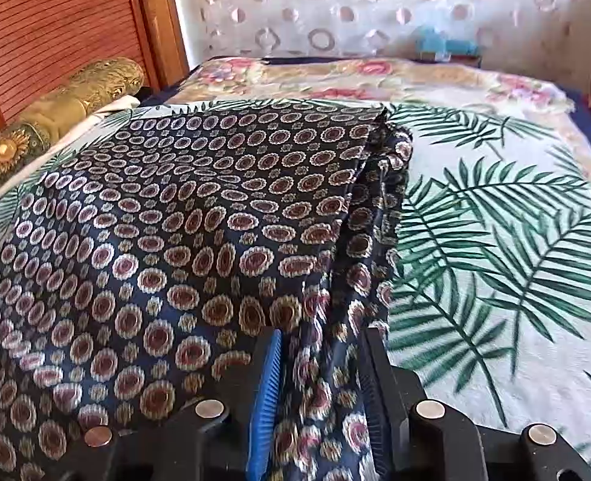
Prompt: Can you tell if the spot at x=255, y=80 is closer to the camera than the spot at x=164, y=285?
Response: no

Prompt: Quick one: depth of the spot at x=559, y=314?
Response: 0.150 m

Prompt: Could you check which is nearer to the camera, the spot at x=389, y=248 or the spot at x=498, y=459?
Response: the spot at x=498, y=459

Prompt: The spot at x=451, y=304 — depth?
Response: 0.169 m

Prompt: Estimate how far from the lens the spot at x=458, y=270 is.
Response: 0.183 m

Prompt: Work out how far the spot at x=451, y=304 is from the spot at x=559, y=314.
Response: 0.059 m

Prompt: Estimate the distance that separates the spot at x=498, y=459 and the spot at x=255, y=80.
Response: 1.400 m

